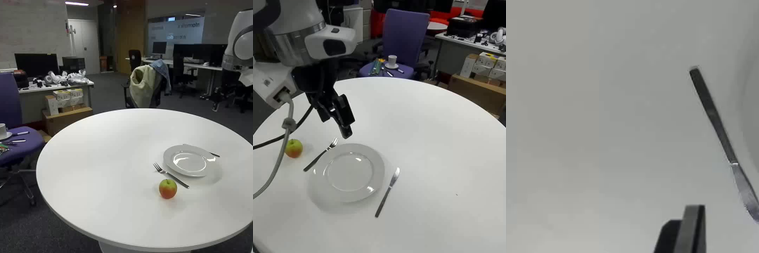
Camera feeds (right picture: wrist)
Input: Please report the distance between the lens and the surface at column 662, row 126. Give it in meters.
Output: Approximately 0.484m.
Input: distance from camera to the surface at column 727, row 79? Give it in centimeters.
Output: Approximately 44.1cm.
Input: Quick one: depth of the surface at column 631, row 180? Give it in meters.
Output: Approximately 0.525m.
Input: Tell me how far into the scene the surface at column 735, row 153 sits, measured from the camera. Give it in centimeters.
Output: Approximately 46.7cm.
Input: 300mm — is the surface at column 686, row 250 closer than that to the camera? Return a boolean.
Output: True
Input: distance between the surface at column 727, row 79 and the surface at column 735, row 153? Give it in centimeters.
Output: Approximately 8.3cm.
